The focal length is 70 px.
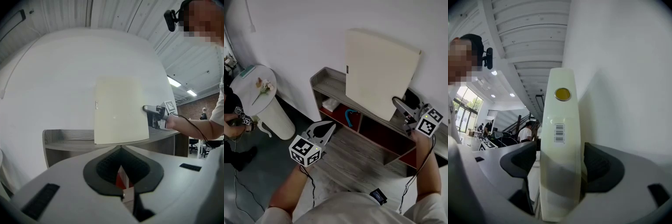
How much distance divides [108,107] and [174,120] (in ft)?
1.09

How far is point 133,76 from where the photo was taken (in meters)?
0.47

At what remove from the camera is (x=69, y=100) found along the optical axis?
35.9cm

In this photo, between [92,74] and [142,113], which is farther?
[92,74]

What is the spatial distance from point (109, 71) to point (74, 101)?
317mm

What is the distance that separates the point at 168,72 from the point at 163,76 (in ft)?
6.24

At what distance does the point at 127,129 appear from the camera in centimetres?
26.9

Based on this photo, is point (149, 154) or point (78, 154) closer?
point (149, 154)

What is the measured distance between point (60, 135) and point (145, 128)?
434 millimetres

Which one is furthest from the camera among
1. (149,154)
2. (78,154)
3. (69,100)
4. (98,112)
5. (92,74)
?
(92,74)

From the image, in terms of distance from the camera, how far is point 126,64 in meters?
0.49

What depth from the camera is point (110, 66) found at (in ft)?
1.49

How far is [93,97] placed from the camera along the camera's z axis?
1.264 feet

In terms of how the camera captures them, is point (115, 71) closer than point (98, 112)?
No

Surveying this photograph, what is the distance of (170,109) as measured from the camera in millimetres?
246

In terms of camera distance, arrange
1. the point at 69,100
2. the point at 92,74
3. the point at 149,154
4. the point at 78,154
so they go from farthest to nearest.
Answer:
the point at 92,74 → the point at 69,100 → the point at 78,154 → the point at 149,154

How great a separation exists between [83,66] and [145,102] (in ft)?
1.73

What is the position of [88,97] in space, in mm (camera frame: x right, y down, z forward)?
(-136, -83, 380)

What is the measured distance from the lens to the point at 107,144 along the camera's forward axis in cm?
24.5

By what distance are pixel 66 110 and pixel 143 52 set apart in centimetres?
102.8

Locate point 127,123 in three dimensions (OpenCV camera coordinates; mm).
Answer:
(66, 50, 275)

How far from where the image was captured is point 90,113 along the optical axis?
36.4cm

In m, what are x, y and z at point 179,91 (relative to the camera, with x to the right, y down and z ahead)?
(3.713, -1.137, 2.512)
